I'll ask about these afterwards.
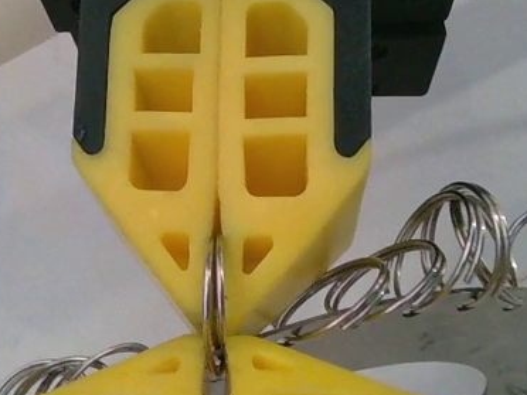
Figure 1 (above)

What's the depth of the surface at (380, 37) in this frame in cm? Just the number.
14.0
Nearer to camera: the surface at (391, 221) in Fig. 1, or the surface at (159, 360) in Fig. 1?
surface at (159, 360) in Fig. 1
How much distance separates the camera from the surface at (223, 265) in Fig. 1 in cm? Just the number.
9.1
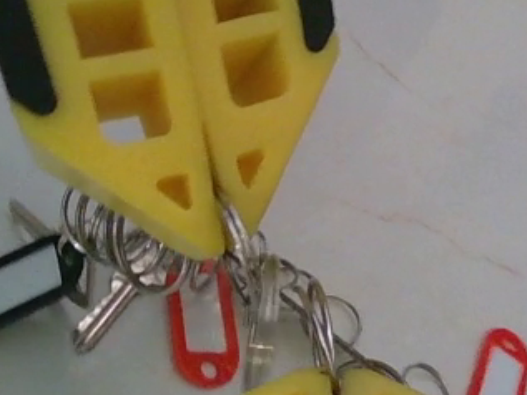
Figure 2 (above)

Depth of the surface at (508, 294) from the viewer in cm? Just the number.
28.0
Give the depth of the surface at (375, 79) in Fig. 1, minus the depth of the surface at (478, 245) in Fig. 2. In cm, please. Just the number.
-14.3
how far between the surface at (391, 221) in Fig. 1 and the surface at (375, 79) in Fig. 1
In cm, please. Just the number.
18.4
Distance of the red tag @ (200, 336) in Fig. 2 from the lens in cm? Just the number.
22.2
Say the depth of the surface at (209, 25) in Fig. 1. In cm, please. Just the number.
9.8
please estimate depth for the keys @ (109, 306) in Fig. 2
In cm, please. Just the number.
21.5
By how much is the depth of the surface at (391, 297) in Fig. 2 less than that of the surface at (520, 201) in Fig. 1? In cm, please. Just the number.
3.9
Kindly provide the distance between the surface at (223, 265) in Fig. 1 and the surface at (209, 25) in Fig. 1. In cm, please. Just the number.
4.2
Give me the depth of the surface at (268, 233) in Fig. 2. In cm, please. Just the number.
26.2
